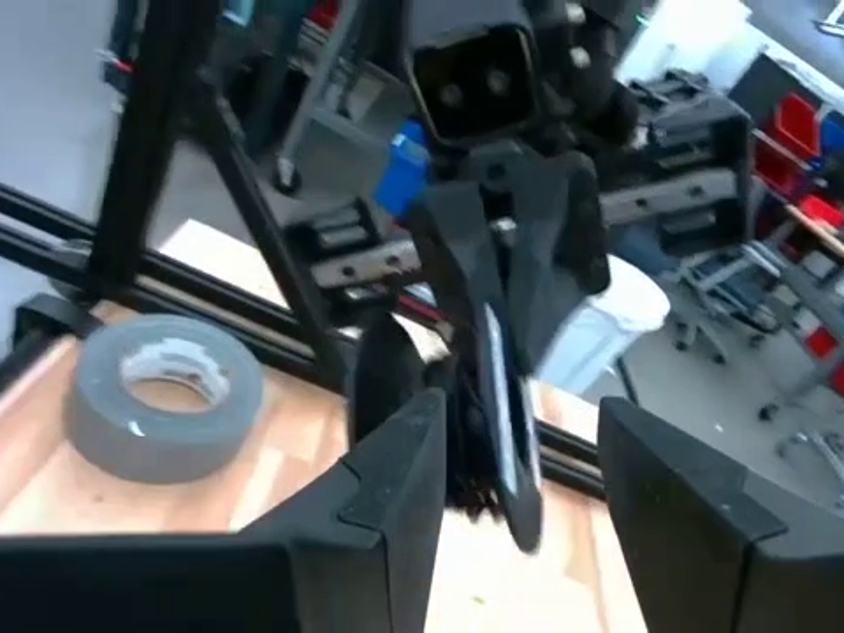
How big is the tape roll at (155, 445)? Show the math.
Actual size ~ 13.7 cm
Edges: (141, 481), (188, 319)
Size in pixels = sqrt((188 - 141)**2 + (481 - 319)**2) = 169 px
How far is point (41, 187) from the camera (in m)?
1.671
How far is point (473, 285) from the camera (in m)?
0.180
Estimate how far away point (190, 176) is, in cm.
209.9
